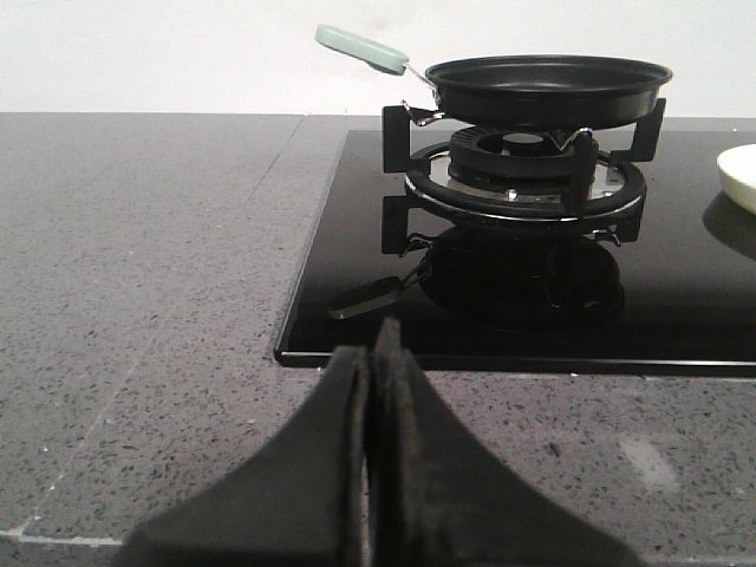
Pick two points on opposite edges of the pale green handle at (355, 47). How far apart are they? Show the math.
Physical size ~ 6.1 cm
Edge pixels: (316, 33), (404, 66)
Size in the image = sqrt((404 - 316)**2 + (66 - 33)**2) = 94 px
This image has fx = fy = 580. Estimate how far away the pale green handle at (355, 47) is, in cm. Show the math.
Depth = focal length * physical size / size in the image = 580 * 6.1 / 94 = 37.6 cm
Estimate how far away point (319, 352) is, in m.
0.25
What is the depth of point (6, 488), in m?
0.19
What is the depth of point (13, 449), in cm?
20.6
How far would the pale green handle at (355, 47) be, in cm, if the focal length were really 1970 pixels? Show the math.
Depth = focal length * physical size / size in the image = 1970 * 6.1 / 94 = 127.8 cm
